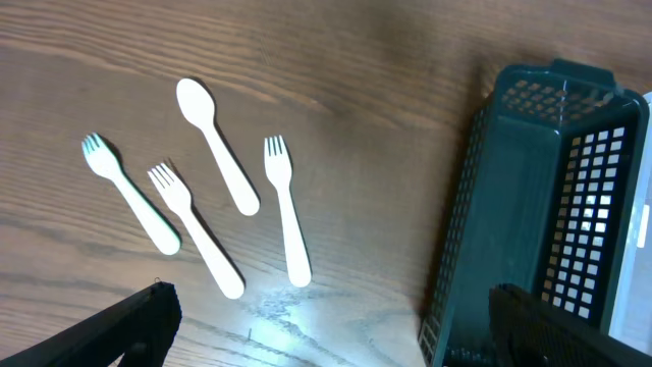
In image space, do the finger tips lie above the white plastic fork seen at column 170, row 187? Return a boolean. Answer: false
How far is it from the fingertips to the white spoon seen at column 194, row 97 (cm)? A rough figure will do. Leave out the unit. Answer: 32
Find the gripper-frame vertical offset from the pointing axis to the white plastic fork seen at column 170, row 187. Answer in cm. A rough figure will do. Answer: down 9
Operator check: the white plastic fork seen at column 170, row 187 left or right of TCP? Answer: left
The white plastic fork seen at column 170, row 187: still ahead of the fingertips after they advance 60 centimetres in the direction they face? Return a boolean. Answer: false
